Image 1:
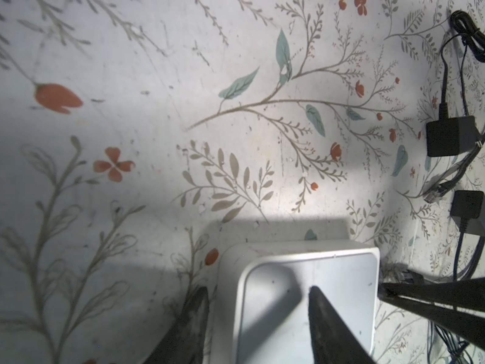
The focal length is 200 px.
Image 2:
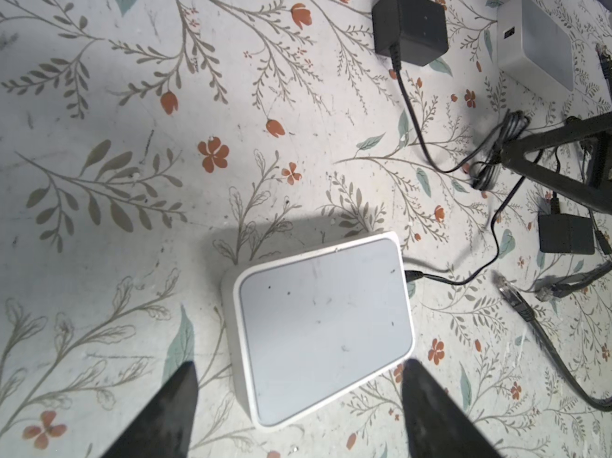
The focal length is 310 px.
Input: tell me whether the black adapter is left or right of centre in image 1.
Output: right
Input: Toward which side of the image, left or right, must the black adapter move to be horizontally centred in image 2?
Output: left
